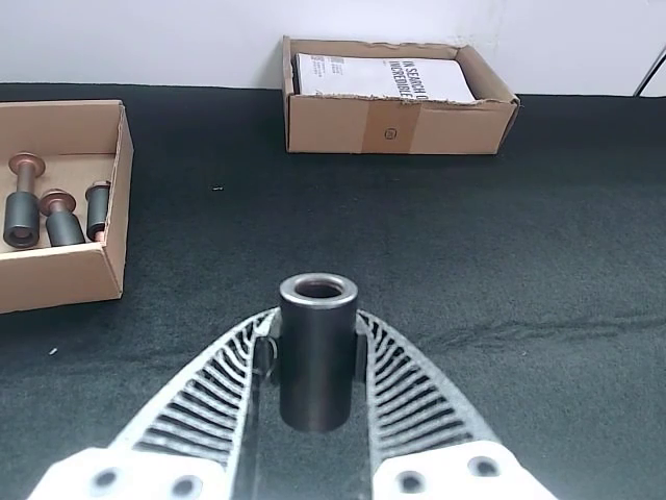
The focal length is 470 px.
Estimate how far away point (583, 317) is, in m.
0.295
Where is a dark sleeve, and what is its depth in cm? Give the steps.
Location: (317, 365)
Edge pixels: (313, 432), (320, 273)
Span in the image = sqrt((320 - 313)**2 + (432 - 273)**2) = 159 px
Actual span ~ 4.3 cm
Depth = focal length * actual span / span in the image = 470 * 4.3 / 159 = 12.7 cm
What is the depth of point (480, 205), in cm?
36.8
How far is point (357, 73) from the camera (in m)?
0.429
